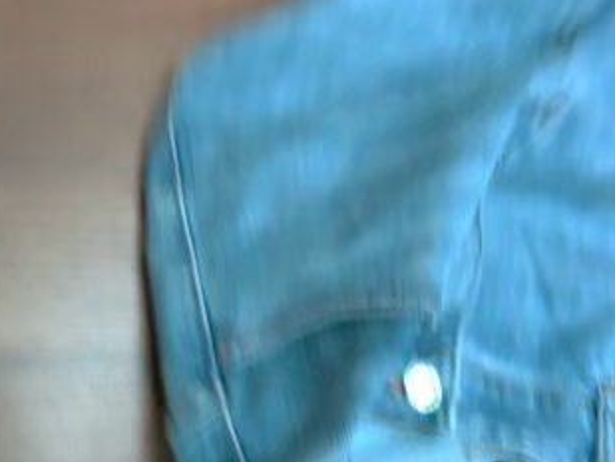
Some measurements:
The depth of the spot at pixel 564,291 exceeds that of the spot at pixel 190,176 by 79mm.
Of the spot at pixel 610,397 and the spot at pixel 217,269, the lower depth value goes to the spot at pixel 217,269.
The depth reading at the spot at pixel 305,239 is 283mm.
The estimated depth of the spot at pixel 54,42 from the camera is 289mm.
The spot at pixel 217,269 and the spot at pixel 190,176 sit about 47mm from each other.
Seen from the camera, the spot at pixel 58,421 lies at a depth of 241mm.
